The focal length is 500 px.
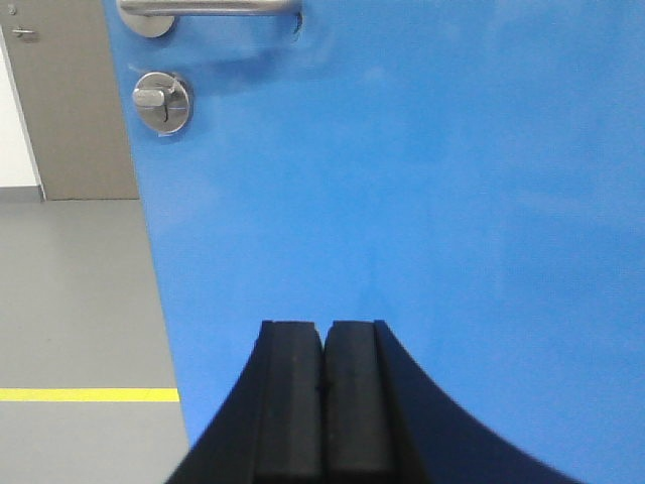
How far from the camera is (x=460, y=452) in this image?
7.1 cm

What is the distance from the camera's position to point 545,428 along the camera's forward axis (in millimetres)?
532

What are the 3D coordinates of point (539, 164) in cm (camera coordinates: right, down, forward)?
(18.2, -5.1, 42.1)

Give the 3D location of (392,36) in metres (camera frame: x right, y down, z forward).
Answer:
(0.055, -0.149, 0.394)

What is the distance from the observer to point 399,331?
505mm

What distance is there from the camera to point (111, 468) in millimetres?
1262

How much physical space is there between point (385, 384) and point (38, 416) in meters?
1.67

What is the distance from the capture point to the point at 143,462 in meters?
1.27

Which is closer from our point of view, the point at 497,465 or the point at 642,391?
the point at 497,465

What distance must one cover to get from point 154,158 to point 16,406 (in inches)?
55.53

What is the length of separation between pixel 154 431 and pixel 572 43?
4.515 feet

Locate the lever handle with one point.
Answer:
[207,9]

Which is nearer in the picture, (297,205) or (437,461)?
(437,461)

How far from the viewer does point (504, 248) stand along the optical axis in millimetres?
455

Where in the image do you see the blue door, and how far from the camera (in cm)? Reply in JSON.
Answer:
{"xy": [423, 171], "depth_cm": 43.5}

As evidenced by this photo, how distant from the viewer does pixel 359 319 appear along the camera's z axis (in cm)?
50.8

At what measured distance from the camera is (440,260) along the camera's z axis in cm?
46.8

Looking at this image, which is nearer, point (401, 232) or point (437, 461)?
point (437, 461)

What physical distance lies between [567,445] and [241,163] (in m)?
0.46
